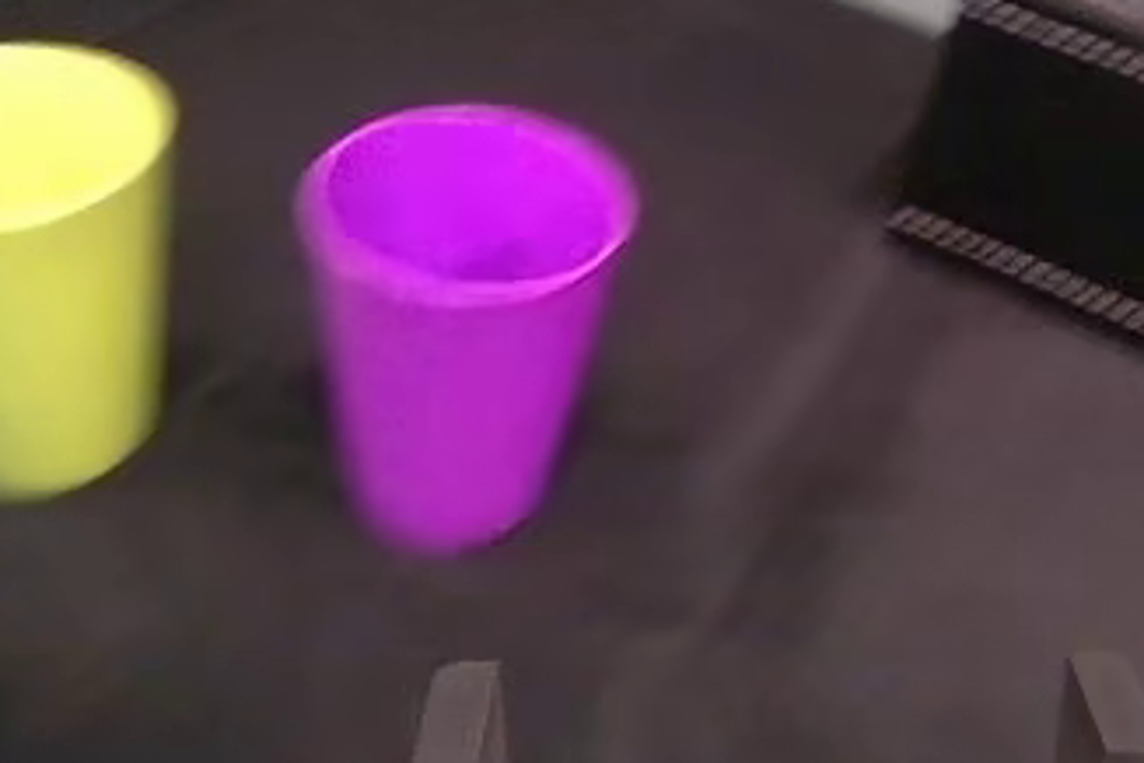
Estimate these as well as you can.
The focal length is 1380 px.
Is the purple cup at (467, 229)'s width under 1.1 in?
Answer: No.
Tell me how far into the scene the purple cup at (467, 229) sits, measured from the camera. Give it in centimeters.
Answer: Approx. 31.6 cm.
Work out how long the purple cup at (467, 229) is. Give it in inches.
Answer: Approx. 3.7 in.
